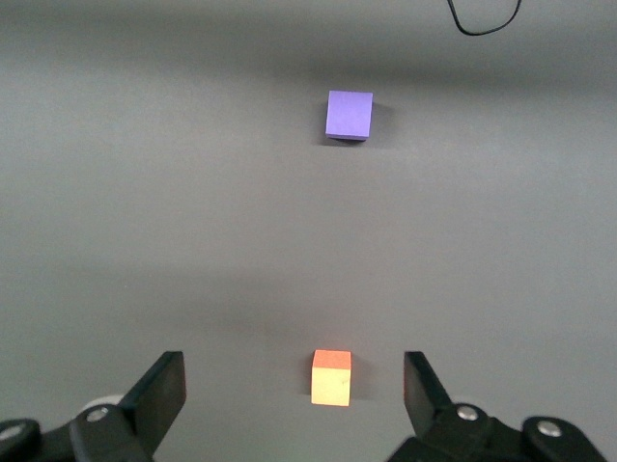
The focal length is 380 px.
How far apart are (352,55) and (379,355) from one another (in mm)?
485

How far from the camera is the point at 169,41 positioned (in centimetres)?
58.9

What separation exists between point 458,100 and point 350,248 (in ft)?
0.916

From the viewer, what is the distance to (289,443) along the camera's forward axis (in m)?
0.670

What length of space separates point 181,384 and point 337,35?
554 millimetres

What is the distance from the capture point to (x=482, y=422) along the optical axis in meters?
0.099

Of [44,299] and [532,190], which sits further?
[44,299]

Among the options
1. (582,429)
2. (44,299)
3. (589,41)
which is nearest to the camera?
(589,41)

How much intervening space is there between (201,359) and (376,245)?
36.8 centimetres

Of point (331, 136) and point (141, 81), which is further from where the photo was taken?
point (141, 81)

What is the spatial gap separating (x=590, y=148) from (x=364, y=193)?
342mm

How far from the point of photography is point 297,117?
58.6 cm

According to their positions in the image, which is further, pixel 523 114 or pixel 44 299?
pixel 44 299

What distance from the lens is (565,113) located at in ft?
1.794

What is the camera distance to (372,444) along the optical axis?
0.654 meters

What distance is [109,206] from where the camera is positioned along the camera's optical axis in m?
0.639

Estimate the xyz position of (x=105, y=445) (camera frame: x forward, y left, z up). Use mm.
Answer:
(93, 51, -54)

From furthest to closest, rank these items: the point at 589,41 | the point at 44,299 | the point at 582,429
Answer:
the point at 44,299 > the point at 582,429 > the point at 589,41

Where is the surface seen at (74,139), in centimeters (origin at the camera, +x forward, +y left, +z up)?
(62.7, 39.3, 15.4)

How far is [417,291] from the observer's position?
607mm

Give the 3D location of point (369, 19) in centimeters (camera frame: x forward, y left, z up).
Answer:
(55.6, -9.1, 31.6)

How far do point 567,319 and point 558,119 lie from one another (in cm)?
31.5

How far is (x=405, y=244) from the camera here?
598 mm
